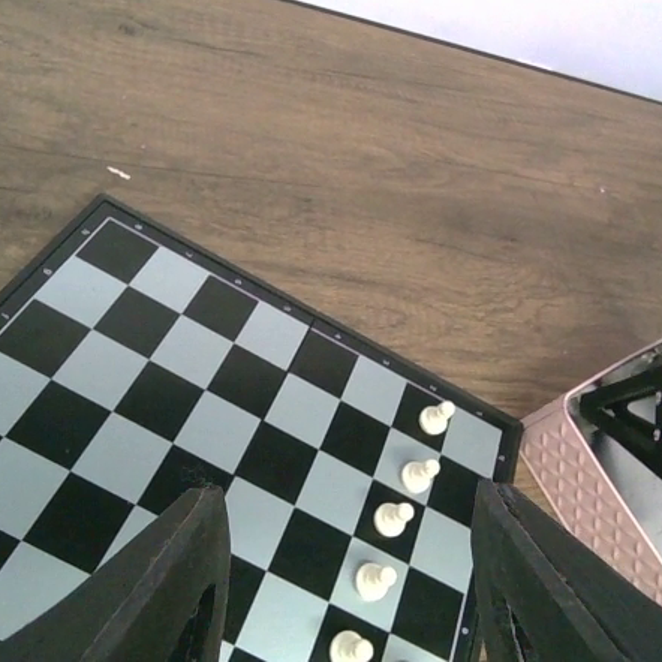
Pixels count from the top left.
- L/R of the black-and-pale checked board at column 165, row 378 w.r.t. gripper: left
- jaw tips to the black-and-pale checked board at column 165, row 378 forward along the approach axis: 17.6 centimetres
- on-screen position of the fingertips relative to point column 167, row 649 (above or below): above
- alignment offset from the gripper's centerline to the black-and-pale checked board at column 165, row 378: 9.1 centimetres left and 8.1 centimetres down
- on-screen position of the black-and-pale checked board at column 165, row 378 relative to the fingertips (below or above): above
